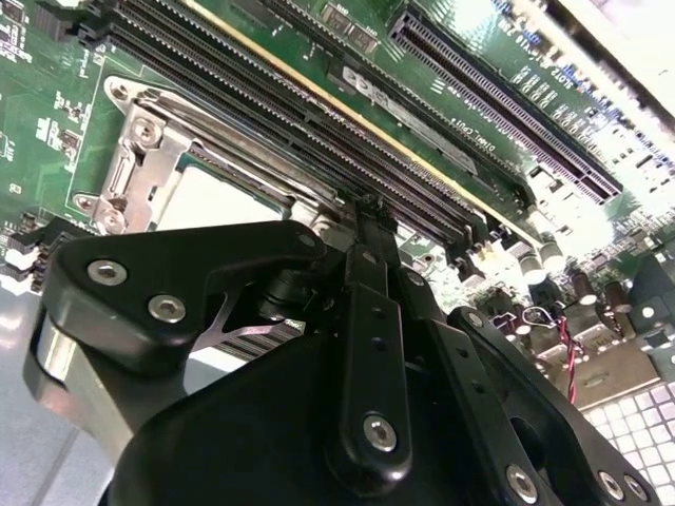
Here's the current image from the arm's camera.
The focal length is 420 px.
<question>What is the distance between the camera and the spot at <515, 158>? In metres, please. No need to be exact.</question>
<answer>I'd estimate 0.14 m.</answer>
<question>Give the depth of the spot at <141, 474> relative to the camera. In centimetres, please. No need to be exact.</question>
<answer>It's roughly 5 cm from the lens.</answer>
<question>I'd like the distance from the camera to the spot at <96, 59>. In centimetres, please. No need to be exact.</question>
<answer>Close to 13 cm.</answer>
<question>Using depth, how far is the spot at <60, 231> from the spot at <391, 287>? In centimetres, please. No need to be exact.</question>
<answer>About 14 cm.</answer>
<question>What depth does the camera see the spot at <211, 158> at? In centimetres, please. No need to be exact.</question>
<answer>The camera is 14 cm from the spot at <211, 158>.</answer>
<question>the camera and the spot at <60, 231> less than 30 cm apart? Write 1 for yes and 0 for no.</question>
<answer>1</answer>
